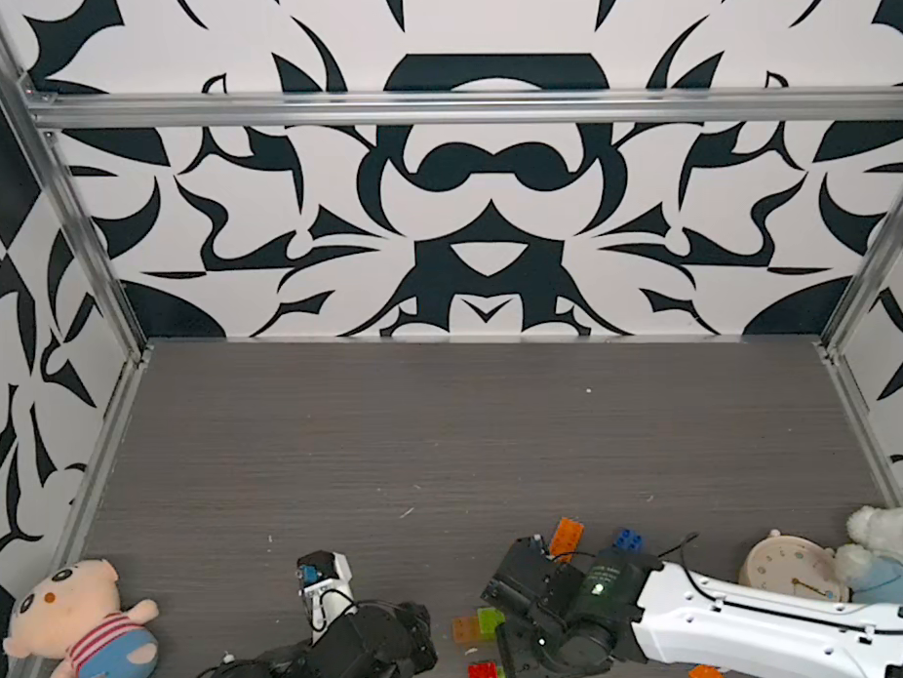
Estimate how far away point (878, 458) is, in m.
1.149
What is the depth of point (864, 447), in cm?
114.4
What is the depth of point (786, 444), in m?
1.131
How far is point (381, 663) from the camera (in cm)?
58.9
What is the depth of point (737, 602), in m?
0.529
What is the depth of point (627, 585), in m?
0.587
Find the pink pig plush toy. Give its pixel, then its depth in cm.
(107, 647), 82.7 cm
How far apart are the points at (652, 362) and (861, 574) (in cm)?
48.0
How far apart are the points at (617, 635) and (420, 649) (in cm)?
21.7
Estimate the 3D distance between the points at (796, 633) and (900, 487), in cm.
76.3
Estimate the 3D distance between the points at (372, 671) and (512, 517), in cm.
45.6
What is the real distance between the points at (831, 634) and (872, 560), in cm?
46.2
